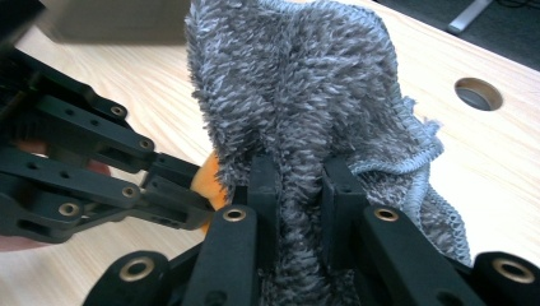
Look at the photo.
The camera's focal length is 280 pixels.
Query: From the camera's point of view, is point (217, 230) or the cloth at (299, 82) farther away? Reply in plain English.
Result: In this photo, of the cloth at (299, 82) and point (217, 230), the more distant one is the cloth at (299, 82).
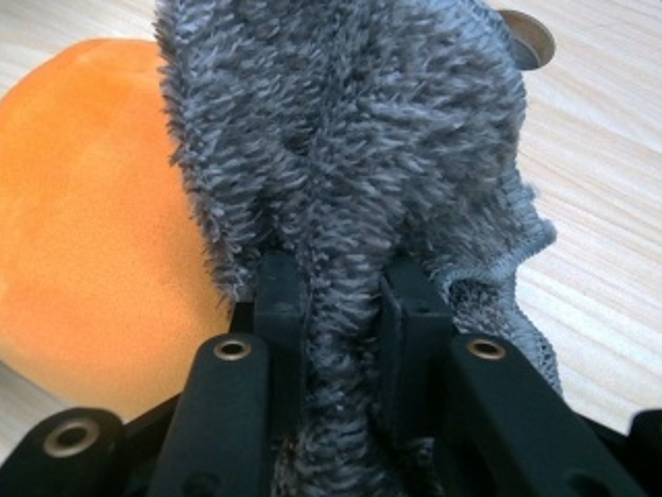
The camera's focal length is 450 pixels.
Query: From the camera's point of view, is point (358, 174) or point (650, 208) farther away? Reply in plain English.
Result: In this photo, of point (650, 208) and point (358, 174), the more distant one is point (650, 208).
